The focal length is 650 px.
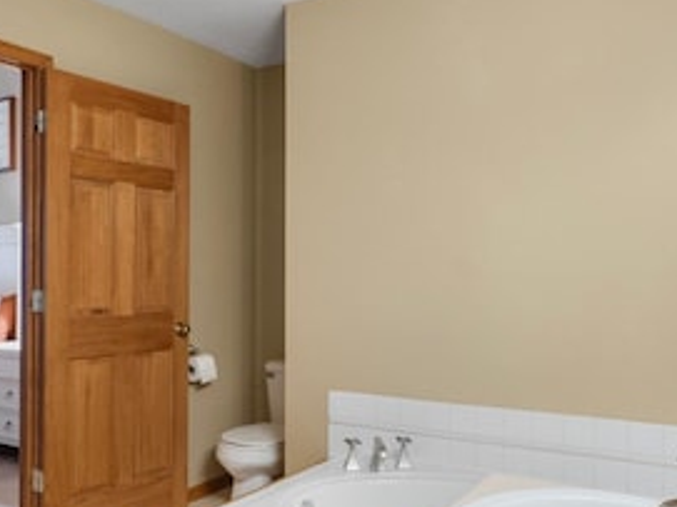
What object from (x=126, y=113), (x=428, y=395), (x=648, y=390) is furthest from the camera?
(x=126, y=113)

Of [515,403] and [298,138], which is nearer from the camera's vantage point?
[515,403]

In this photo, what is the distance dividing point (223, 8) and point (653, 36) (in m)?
1.82

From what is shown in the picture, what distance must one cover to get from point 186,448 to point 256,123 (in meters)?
1.84

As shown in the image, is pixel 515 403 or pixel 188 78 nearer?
pixel 515 403

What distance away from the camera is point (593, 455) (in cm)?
212

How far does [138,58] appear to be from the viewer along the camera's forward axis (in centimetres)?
312

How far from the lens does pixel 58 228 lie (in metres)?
2.64

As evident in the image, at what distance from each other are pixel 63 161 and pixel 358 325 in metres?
1.36

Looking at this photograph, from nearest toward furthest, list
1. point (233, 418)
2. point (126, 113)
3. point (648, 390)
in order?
1. point (648, 390)
2. point (126, 113)
3. point (233, 418)

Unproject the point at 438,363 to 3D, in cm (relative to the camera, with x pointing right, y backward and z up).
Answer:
(39, -247, -43)

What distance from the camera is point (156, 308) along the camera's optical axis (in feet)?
10.0

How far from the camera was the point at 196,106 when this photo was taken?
3.42 meters

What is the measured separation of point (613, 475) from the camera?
6.85 feet

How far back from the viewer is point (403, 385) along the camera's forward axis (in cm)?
254

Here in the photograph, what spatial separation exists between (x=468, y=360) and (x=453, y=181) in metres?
0.68

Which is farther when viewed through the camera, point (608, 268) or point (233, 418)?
point (233, 418)

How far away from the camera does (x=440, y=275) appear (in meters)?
2.49

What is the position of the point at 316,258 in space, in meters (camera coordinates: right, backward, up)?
(-0.09, -2.81, -0.03)

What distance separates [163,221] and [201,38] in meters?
0.98

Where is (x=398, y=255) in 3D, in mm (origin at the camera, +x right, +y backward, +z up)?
(245, -2594, -14)

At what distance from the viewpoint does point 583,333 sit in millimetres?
2192

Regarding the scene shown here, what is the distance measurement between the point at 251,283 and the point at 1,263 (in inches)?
87.5
